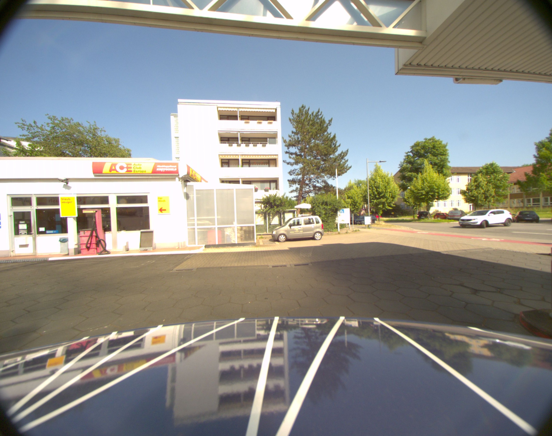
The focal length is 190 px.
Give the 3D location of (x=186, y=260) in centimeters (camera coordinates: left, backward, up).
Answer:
(385, -823, -170)

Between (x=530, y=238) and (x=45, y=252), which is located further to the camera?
(x=530, y=238)

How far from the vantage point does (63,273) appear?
6.48 m

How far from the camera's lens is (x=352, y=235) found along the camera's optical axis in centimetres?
1525

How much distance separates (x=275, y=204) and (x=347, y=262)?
8.93m

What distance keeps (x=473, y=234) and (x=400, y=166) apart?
4677 cm

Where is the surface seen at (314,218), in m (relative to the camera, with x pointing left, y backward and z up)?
(-2.47, -12.83, 0.09)

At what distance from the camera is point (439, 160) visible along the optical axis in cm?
4797

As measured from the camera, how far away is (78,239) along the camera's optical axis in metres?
8.64

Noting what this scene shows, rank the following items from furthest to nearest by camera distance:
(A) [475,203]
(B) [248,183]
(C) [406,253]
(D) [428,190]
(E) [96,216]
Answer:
(A) [475,203]
(D) [428,190]
(B) [248,183]
(E) [96,216]
(C) [406,253]

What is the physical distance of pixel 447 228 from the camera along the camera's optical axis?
20.0 m

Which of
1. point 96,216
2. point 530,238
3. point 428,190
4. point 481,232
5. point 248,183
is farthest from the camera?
point 428,190

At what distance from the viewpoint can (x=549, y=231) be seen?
14.4m

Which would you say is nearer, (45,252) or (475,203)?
(45,252)

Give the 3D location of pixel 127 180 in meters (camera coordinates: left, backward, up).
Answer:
(7.14, -9.28, 1.91)

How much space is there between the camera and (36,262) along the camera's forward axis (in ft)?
26.7

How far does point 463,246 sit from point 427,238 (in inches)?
145

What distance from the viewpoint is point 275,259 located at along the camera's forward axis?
25.8ft

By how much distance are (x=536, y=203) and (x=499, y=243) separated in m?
63.7

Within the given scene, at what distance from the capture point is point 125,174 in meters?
9.13

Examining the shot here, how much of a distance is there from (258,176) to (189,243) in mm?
15253

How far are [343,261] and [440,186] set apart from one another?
2816cm

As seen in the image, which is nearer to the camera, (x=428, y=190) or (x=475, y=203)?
(x=428, y=190)
